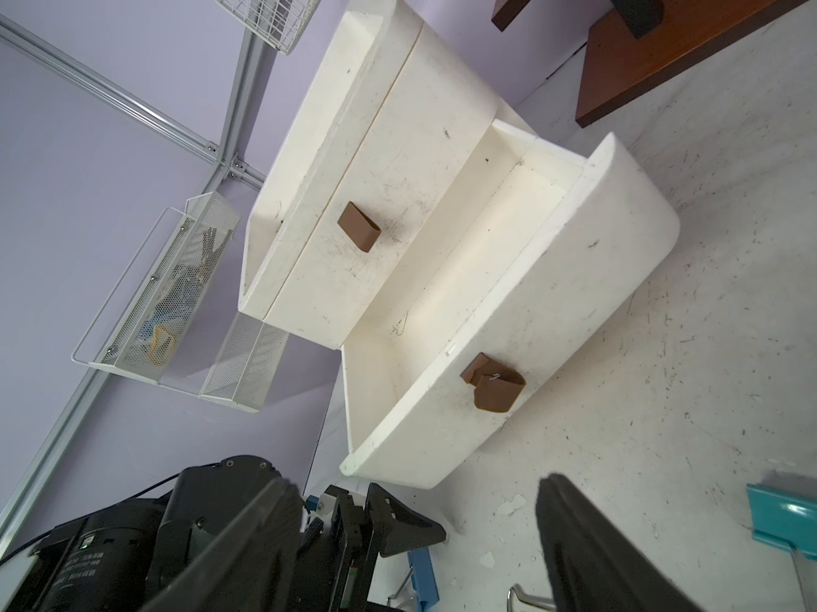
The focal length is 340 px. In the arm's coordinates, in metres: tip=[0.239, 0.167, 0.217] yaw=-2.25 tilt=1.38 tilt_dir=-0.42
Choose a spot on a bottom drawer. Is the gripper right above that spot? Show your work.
Bottom drawer: at (534, 251)
Where the gripper would land: (729, 584)
Gap right in the picture ≈ 0.029 m (as if seen from straight overhead; perspective puts the point's pixel left of the landing spot)
Gap up in the picture ≈ 0.116 m
Picture right, in the arm's axes = (cos(yaw), sin(yaw)) = (cos(-2.25), sin(-2.25)) = (-0.628, -0.778)
Picture up, in the arm's axes = (-sin(yaw), cos(yaw)) = (0.778, -0.628)
Move = gap right · picture right + gap up · picture up = 0.029 · (-0.628, -0.778) + 0.116 · (0.778, -0.628) = (0.072, -0.095) m
Target = tip + move = (0.239, 0.167) + (0.072, -0.095) = (0.311, 0.072) m
Distance to move = √(0.072² + (-0.095)²) = 0.119 m
Lined up (within 0.02 m)? 0.119 ≥ 0.02, so no
